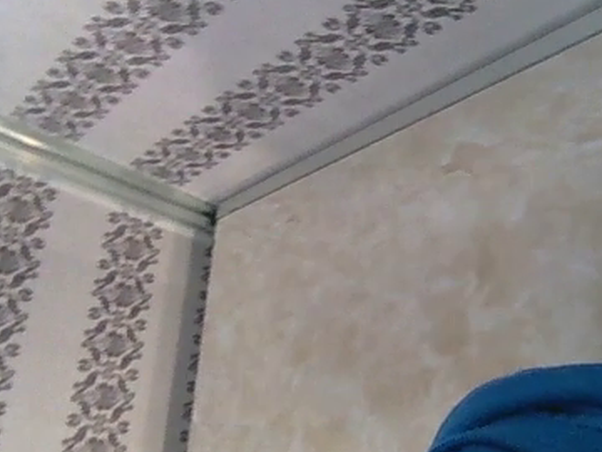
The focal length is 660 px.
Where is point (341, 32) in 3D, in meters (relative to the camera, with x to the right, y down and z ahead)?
(0.035, -0.161, 0.565)

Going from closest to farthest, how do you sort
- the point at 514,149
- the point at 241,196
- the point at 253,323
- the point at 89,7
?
the point at 514,149 → the point at 89,7 → the point at 253,323 → the point at 241,196

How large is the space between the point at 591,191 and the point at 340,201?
26.2 centimetres

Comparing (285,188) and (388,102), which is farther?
(285,188)

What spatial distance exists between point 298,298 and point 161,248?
0.885 ft

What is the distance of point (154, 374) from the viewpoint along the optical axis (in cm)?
78.5

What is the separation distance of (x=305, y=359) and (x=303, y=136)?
24.2 centimetres

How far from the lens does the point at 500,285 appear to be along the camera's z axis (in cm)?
45.7

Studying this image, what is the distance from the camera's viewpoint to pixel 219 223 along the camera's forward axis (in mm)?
806

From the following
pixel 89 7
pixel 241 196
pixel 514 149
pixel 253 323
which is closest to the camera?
pixel 514 149

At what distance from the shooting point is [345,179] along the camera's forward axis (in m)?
0.640

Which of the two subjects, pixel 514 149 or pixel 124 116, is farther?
pixel 124 116

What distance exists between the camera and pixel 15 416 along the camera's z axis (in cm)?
67.6

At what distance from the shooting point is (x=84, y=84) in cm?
66.6

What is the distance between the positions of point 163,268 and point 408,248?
0.393 m

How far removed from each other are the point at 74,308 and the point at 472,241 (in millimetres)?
465

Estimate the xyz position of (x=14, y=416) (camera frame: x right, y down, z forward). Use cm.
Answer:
(-28.9, 19.2, 67.5)

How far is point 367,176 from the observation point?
0.617m

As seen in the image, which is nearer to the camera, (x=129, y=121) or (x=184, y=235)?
(x=129, y=121)

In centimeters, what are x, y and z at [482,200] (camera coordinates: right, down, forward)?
(13.9, -2.0, 49.7)

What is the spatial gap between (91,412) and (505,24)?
572mm

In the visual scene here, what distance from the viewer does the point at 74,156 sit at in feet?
2.535

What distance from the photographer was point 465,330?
467 mm
